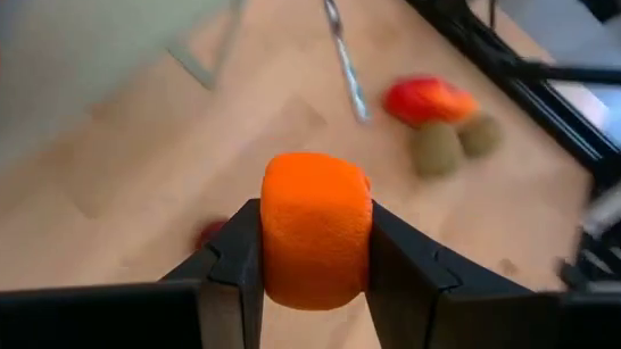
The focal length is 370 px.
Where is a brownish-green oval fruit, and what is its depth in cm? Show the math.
Pixel: (435, 144)
Edge pixels: (431, 123), (440, 175)
Span in the image = sqrt((440 - 431)^2 + (175 - 123)^2) = 53 px
Real span: about 6.4 cm
Distance from the camera = focal length * real span / span in the image = 370 * 6.4 / 53 = 44.7 cm
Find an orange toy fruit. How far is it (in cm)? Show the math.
Pixel: (315, 188)
Edge pixels: (316, 154), (316, 309)
Span in the image = 309 - 154 = 155 px
Real span: about 3.9 cm
Distance from the camera = focal length * real span / span in the image = 370 * 3.9 / 155 = 9.3 cm
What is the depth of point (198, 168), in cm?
36.4
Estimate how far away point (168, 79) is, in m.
0.389
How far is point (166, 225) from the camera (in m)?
0.334
